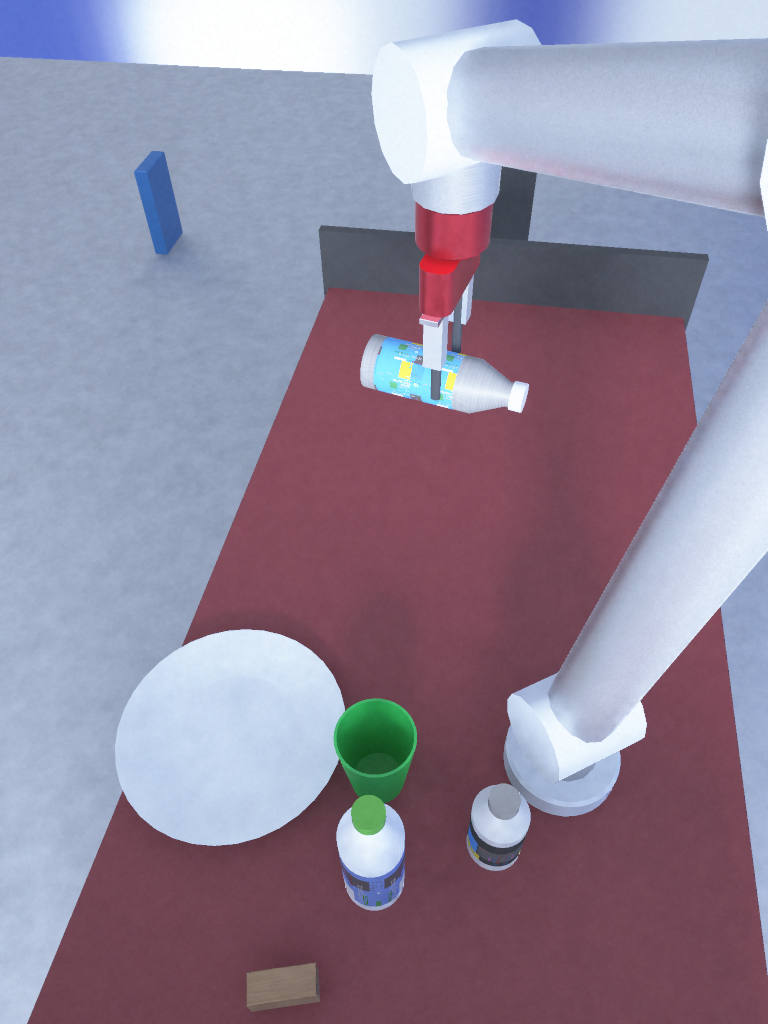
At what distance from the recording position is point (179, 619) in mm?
1966

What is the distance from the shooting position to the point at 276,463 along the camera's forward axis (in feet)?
3.924

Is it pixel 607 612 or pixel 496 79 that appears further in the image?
pixel 607 612

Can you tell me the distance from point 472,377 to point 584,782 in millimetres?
447

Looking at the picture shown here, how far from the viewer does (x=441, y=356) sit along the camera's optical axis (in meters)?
0.717

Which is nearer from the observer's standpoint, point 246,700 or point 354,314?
point 246,700

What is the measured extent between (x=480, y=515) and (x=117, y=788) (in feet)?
3.602

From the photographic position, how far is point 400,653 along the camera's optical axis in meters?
0.968

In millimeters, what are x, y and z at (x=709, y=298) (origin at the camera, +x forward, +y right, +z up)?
(2868, 1223, 802)

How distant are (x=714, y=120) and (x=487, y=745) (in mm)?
704

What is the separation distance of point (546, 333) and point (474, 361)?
690 mm

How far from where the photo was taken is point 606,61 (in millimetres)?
408

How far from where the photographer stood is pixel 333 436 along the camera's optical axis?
1.234 m

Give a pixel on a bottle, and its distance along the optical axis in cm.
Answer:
(457, 377), 76.7 cm

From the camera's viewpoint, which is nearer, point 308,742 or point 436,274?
point 436,274

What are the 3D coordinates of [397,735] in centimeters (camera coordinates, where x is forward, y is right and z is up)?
(83.7, 1.5, -24.5)

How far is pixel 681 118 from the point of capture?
0.357 m

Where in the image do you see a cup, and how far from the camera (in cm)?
(376, 747), 87.0 cm

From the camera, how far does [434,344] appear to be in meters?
0.709
